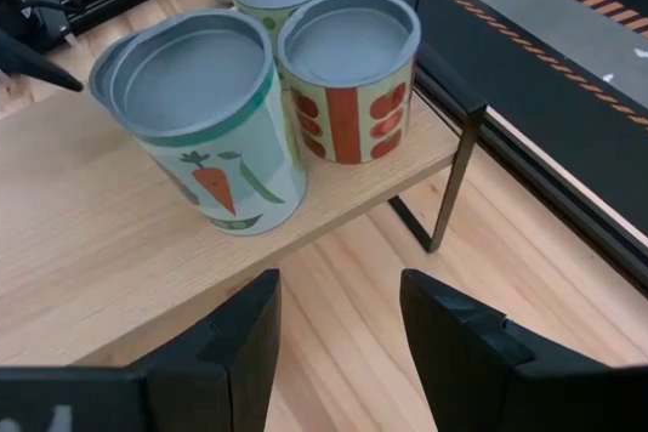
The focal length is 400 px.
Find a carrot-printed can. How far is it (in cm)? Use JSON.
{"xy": [209, 123], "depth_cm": 13.2}
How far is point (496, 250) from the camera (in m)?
0.331
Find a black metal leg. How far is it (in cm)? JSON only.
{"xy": [454, 181], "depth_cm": 23.9}
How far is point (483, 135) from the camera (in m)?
0.369
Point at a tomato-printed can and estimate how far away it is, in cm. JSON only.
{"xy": [351, 74], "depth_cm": 17.9}
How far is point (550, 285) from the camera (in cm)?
31.1
